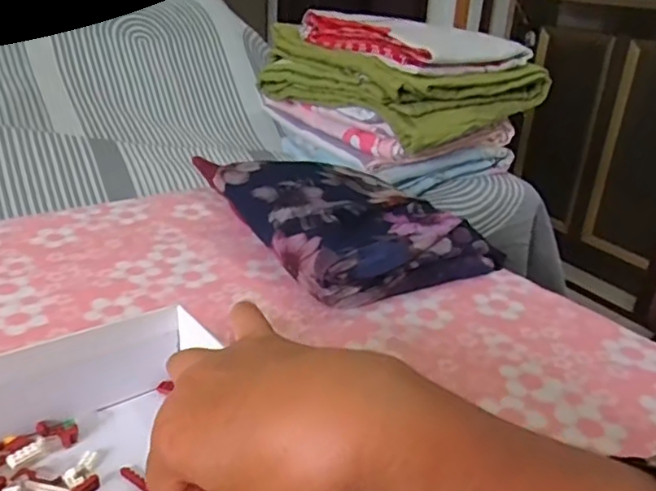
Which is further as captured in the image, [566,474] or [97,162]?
[97,162]

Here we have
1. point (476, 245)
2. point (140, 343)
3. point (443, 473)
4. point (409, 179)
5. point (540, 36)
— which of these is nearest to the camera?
point (443, 473)

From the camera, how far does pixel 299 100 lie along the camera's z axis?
4.166ft

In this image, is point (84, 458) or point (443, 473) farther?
point (84, 458)

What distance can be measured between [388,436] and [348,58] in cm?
100.4

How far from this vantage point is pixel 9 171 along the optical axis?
3.578 feet

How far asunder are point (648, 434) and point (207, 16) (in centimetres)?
147.7

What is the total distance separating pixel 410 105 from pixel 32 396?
82.0cm

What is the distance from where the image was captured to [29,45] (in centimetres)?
127.7

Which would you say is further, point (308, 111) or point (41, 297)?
point (308, 111)

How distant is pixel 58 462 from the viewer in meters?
0.34

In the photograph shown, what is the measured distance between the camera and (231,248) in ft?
2.02

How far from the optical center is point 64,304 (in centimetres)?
50.4

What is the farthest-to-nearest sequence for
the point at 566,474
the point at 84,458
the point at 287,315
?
the point at 287,315 > the point at 84,458 > the point at 566,474

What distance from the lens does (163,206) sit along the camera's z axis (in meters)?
0.70

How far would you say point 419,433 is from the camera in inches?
8.51

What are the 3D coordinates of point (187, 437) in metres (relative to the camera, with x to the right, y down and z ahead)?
(-0.056, 0.076, 0.239)

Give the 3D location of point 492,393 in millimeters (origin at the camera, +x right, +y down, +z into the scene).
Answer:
(117, 105, 428)

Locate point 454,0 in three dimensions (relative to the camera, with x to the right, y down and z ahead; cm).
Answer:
(48.6, -94.2, 231.2)

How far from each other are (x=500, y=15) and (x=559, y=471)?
2340mm

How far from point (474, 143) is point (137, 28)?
86.0cm

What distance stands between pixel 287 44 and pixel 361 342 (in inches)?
38.34

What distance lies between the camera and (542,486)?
232 mm
